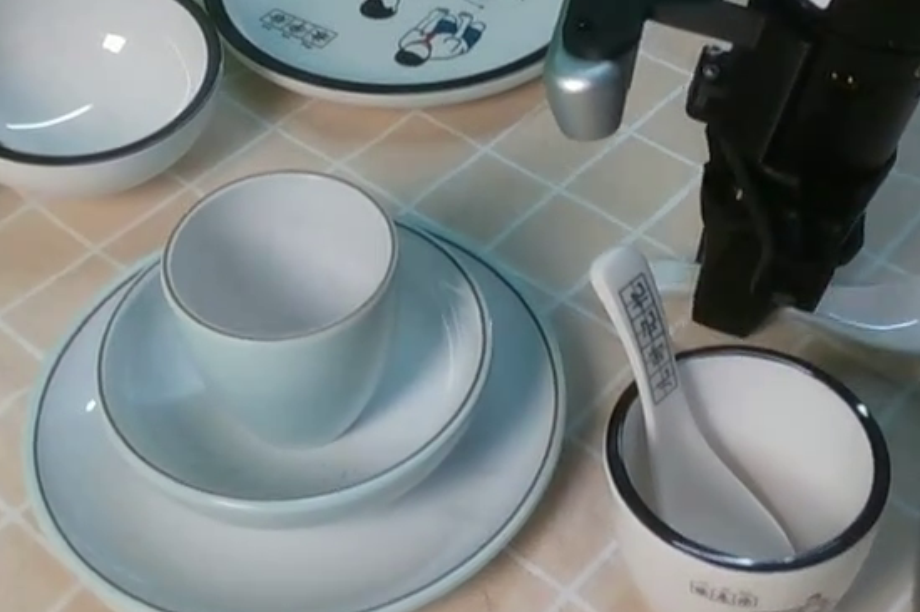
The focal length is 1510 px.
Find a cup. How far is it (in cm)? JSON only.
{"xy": [278, 251], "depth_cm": 49.2}
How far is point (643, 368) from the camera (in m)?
0.43
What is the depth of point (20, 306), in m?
0.57
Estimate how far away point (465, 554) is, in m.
0.47
